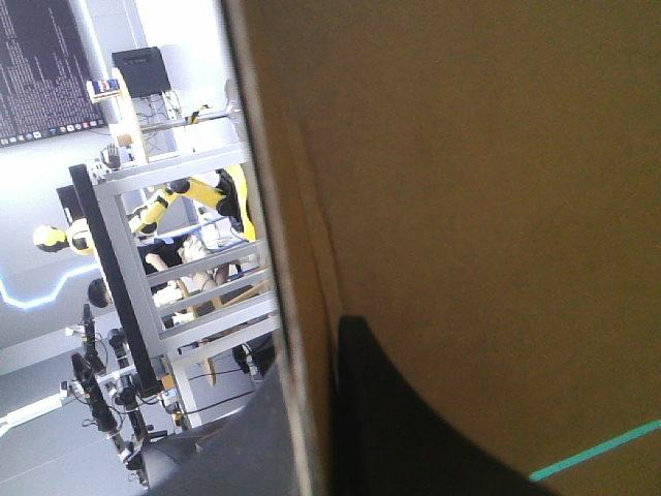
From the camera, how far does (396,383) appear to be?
0.087 m

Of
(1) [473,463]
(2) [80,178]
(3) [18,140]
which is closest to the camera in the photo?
(1) [473,463]

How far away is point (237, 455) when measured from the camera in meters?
0.067

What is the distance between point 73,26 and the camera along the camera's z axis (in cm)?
400.0

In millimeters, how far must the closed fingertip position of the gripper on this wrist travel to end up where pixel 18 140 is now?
4516

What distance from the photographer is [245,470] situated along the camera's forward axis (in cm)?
6.3

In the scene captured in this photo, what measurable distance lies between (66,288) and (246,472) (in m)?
4.474

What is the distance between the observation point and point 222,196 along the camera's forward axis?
9.528 feet

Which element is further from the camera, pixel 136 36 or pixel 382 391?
pixel 136 36

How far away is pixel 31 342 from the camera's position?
392.8 centimetres

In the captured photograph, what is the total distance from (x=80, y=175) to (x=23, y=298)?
10.288 feet

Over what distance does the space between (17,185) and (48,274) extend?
2.349 ft

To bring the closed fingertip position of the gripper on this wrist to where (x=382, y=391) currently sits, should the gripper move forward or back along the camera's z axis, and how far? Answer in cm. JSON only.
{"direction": "back", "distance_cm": 3.6}

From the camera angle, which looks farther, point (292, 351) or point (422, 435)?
point (292, 351)

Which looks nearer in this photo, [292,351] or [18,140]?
[292,351]

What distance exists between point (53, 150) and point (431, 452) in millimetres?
4494

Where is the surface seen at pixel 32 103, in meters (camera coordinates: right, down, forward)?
(-2.256, -0.913, 3.964)

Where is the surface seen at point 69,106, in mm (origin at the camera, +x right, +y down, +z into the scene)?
(-2003, -903, 4024)

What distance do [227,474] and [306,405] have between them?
0.020 meters

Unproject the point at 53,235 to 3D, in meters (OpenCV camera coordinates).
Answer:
(-1.728, 0.079, 3.260)

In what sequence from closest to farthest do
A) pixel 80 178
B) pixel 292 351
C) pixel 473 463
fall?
pixel 473 463, pixel 292 351, pixel 80 178

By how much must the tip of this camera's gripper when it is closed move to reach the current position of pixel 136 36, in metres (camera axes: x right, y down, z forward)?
(-1.506, -1.509, 3.970)

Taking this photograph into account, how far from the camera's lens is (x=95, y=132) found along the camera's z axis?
4.055 metres

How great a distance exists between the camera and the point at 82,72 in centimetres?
403.3

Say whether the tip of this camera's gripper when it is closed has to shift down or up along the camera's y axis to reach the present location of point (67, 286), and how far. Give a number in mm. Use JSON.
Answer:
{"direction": "down", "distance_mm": 471}

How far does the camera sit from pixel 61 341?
13.056 ft
